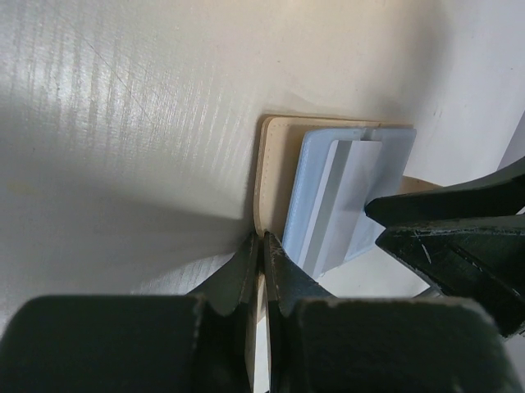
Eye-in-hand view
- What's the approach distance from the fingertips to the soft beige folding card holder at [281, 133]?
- Around 22 mm forward.
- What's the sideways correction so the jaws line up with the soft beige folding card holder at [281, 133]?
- 8 mm to the right.
